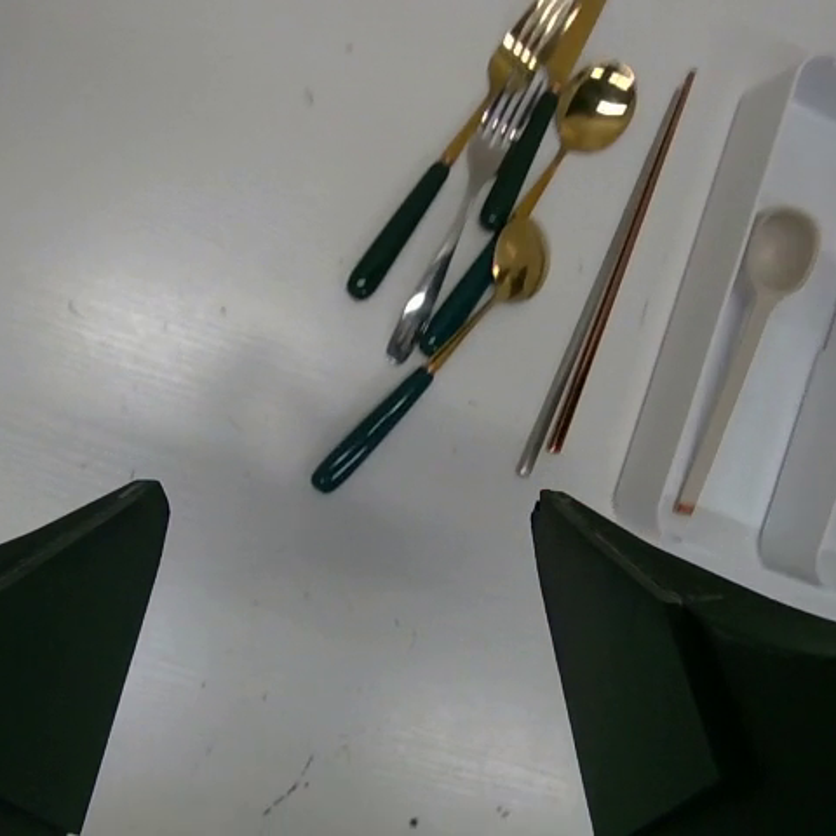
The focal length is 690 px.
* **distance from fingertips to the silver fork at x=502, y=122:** 283 mm.
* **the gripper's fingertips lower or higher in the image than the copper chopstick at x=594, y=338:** Lower.
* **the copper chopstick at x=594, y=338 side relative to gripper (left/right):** Right.
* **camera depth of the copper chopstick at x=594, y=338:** 376 mm.
